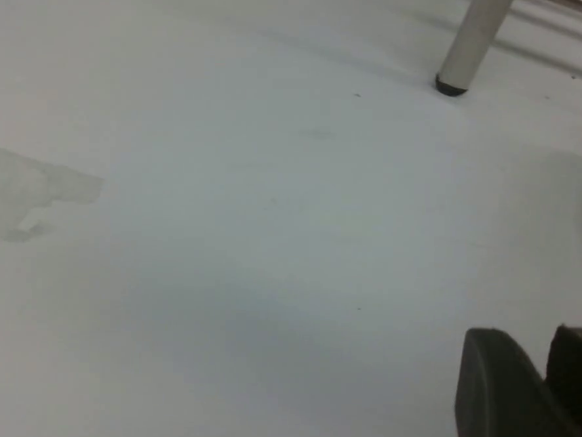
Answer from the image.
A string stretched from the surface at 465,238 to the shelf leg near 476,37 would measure 13 centimetres.
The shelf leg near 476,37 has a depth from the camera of 35 centimetres.
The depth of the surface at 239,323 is 24 centimetres.
